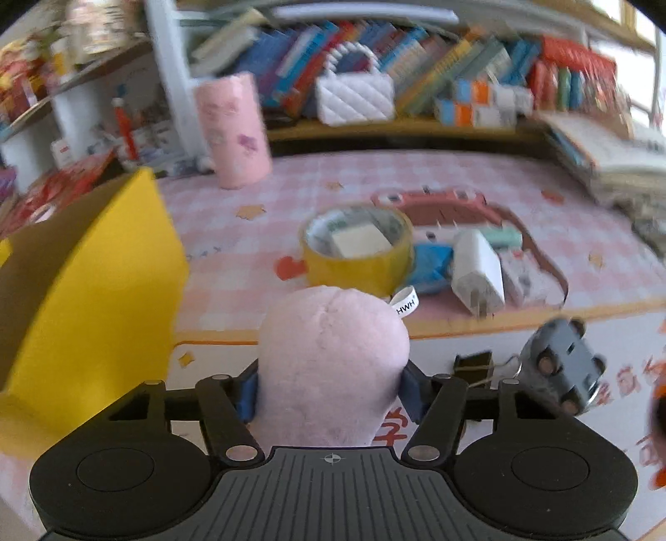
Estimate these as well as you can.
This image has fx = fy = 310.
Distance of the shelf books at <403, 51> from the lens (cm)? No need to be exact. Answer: 41
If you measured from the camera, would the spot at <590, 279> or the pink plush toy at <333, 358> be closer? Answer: pink plush toy at <333, 358>
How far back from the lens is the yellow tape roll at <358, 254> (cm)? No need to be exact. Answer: 24
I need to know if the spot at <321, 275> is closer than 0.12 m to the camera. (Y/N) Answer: N.
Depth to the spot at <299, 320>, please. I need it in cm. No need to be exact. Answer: 12
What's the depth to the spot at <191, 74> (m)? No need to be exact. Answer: 0.41
